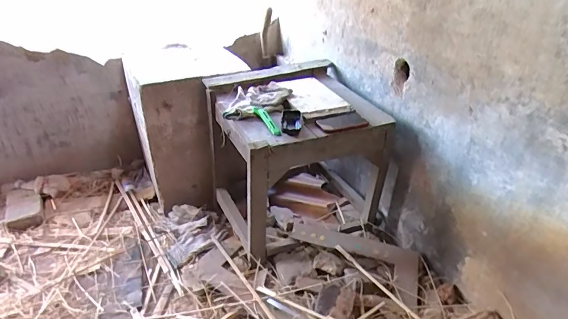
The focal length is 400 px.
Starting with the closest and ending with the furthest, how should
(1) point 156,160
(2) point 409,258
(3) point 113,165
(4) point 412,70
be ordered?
(4) point 412,70
(2) point 409,258
(1) point 156,160
(3) point 113,165

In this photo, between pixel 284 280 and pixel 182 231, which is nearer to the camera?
pixel 284 280

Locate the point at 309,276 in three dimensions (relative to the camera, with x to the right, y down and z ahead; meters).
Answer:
(0.072, 0.334, 1.146)

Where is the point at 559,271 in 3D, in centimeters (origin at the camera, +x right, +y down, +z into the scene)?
(57.6, 23.5, 83.6)

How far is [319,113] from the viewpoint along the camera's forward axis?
1.10m

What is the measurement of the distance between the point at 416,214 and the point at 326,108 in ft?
1.39

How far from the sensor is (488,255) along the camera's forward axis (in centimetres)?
100.4

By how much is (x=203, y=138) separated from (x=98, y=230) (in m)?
0.47

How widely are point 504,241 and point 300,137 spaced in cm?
54.7

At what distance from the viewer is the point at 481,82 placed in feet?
2.96

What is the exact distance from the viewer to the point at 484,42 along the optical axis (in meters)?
0.88

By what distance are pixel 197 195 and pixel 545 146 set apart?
1.10 m

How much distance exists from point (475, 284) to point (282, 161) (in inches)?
24.15

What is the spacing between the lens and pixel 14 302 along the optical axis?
3.522 feet

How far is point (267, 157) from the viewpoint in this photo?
39.79 inches

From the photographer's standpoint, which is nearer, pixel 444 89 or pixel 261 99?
pixel 444 89

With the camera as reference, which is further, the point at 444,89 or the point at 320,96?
the point at 320,96

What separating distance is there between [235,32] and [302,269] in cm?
113.1

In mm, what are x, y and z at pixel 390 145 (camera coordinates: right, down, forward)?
(306, -40, 1152)

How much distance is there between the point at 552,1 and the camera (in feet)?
2.38

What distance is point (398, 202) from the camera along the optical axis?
1273 mm

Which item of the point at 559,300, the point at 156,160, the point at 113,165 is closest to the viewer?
the point at 559,300

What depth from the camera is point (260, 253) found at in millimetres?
1181
